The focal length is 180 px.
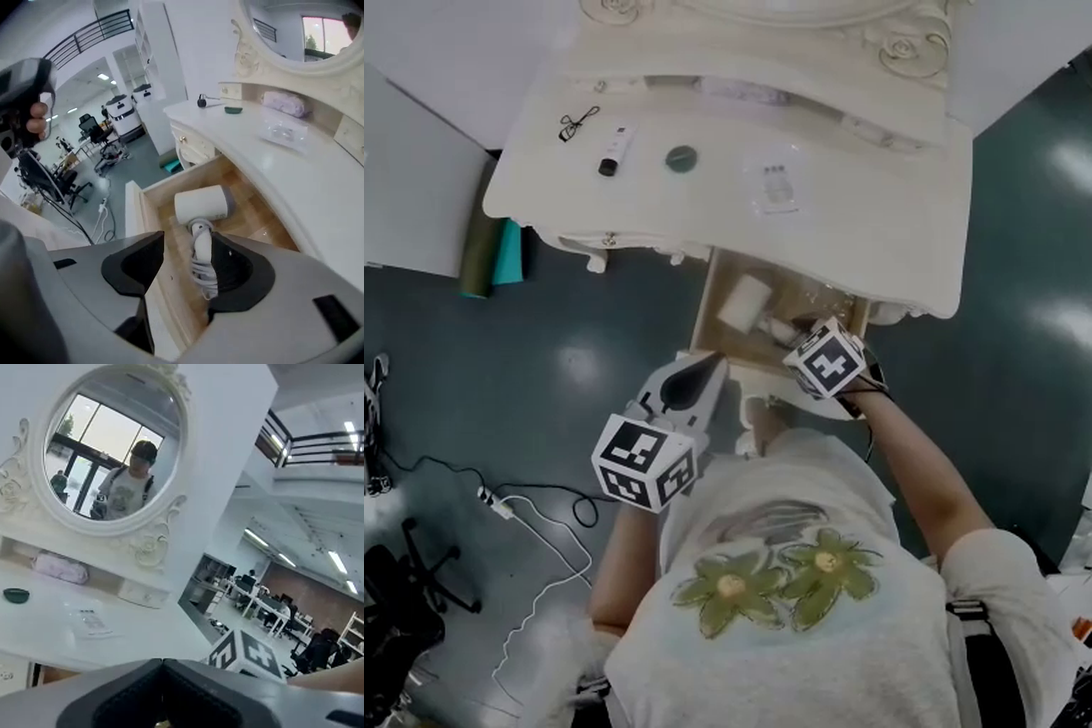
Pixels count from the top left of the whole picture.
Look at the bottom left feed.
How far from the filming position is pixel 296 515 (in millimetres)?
3350

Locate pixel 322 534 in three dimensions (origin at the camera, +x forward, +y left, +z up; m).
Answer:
(3.540, -2.986, 0.303)

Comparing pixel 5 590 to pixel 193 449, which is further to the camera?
pixel 193 449

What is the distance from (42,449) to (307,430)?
13.702 ft

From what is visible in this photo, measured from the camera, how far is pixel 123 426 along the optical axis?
59.2cm

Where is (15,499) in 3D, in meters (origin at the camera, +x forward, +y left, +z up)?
(0.445, 0.512, 0.165)

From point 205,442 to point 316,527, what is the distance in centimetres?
382.3

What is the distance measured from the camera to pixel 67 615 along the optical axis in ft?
1.115

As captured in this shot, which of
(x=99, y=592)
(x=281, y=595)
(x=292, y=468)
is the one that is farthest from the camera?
(x=281, y=595)

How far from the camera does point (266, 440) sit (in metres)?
2.890

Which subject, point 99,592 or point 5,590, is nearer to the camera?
point 5,590

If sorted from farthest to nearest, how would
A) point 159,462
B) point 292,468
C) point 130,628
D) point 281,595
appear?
point 281,595 > point 292,468 > point 159,462 > point 130,628

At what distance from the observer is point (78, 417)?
515 millimetres

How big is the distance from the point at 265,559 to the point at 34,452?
18.732 ft

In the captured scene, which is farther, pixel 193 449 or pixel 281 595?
pixel 281 595

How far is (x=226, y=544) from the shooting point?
4.121 meters

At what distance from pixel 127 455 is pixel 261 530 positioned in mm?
4581

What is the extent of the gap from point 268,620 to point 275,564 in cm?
175.3

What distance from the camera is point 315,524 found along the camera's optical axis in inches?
133.36

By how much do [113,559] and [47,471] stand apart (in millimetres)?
372

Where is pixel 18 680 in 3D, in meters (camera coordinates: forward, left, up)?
(0.212, 0.304, -0.249)

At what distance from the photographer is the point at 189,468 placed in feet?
2.248

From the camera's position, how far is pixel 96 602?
457 millimetres
